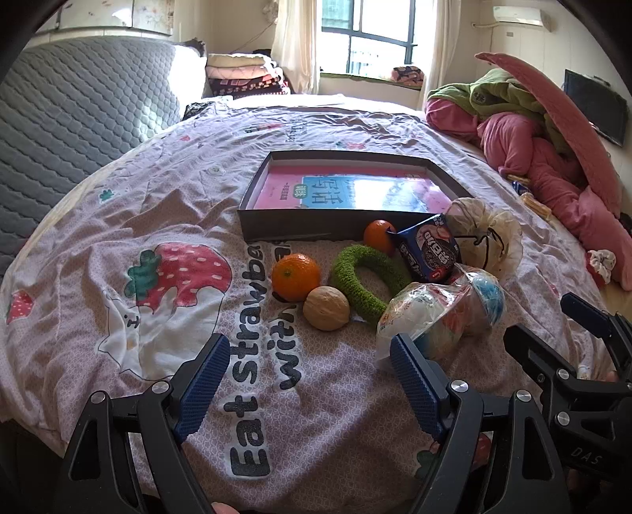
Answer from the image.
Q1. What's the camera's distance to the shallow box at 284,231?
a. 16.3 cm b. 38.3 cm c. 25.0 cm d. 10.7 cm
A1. c

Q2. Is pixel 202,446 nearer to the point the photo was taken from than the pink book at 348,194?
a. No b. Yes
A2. b

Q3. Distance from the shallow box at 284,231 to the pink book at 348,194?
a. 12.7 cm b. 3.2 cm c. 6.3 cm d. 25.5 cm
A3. a

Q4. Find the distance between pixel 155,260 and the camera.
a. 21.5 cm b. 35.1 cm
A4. a

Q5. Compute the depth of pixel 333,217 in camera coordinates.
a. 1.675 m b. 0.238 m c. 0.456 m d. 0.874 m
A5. b

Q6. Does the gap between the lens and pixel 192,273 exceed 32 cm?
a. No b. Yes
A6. a

